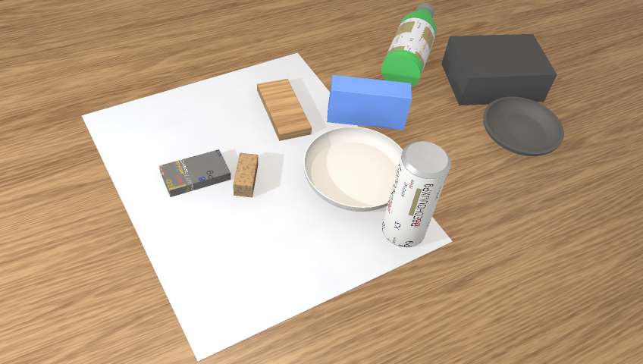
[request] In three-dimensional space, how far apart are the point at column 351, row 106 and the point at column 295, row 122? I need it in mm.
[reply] 79 mm
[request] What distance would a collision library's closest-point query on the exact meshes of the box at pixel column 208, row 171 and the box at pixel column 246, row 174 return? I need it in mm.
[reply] 7 mm
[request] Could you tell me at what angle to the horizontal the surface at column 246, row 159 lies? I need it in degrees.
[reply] 0 deg
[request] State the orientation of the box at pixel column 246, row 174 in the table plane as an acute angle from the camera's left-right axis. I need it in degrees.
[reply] 86 deg
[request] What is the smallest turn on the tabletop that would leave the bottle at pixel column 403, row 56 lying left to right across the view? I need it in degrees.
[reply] 71 deg
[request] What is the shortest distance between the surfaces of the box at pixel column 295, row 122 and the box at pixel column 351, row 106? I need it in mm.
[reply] 29 mm
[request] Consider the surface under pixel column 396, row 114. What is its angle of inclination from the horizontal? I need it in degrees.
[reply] 90 deg
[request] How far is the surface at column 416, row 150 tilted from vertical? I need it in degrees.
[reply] 90 deg
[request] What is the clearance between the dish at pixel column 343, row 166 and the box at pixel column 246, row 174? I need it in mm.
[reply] 58 mm
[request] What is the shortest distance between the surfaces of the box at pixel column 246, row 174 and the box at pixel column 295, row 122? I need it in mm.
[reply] 53 mm
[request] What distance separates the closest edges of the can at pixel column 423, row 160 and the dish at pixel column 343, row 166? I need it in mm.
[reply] 5 mm
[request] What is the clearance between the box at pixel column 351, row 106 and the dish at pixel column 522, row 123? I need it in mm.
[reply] 110 mm
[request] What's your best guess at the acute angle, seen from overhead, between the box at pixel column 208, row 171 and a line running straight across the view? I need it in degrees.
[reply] 26 deg
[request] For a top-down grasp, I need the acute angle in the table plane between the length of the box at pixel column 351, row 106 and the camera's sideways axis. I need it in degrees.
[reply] 3 deg
